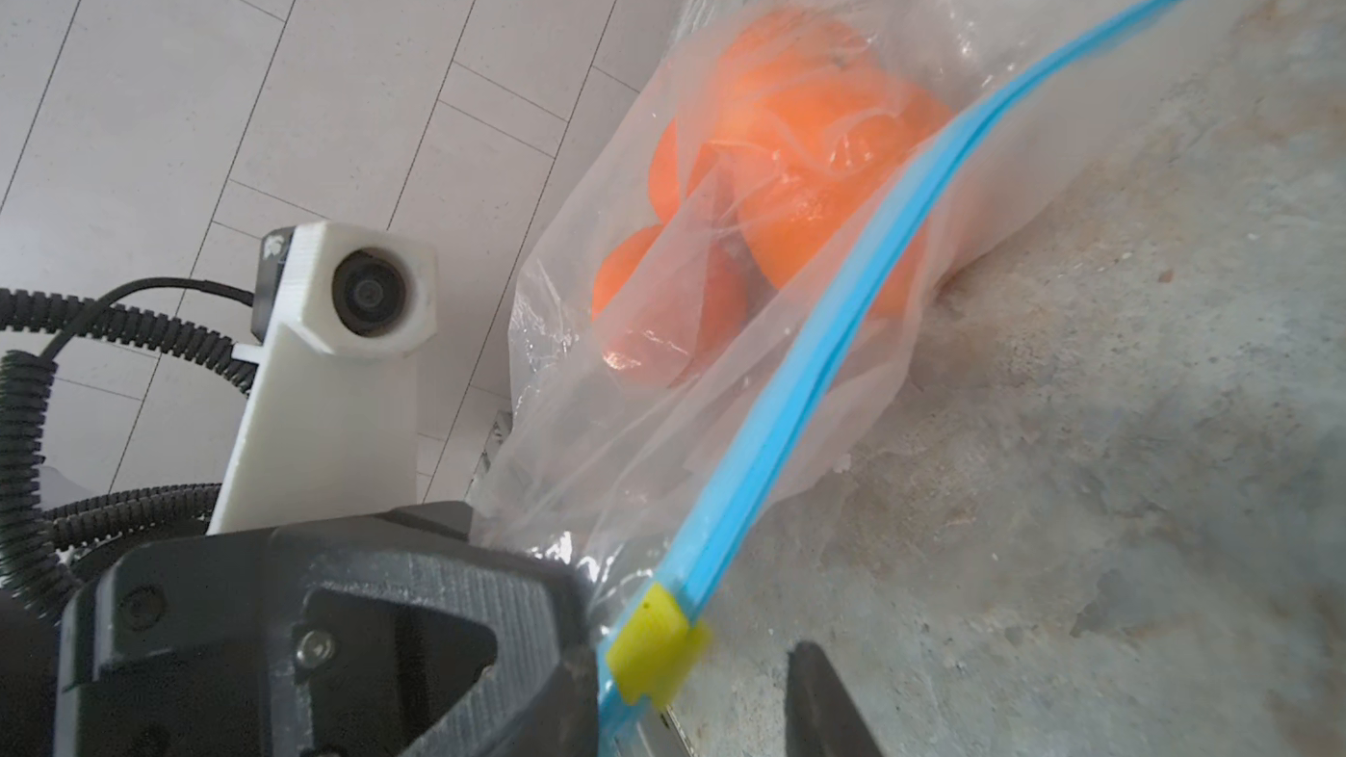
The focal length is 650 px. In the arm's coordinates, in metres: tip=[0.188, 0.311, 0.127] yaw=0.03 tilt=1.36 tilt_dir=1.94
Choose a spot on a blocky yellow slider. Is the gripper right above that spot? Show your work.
Blocky yellow slider: at (656, 649)
Spot straight below the gripper: (694, 668)
Offset right in the image ≈ 0.003 m
Offset up in the image ≈ 0.000 m
Image right, in the arm's axes = (cos(yaw), sin(yaw)) = (cos(0.03), sin(0.03)) = (1.000, 0.030)
Image up, in the arm's axes = (-sin(yaw), cos(yaw)) = (-0.030, 1.000)
Move = offset right × image right + offset up × image up = 0.003 × (1.000, 0.030) + 0.000 × (-0.030, 1.000) = (0.003, 0.000) m
New position = tip + move = (0.188, 0.311) + (0.003, 0.000) = (0.191, 0.311) m
Length of the move = √(0.003² + 0.000²) = 0.003 m
Lined up (within 0.02 m)? 0.003 < 0.02, so yes
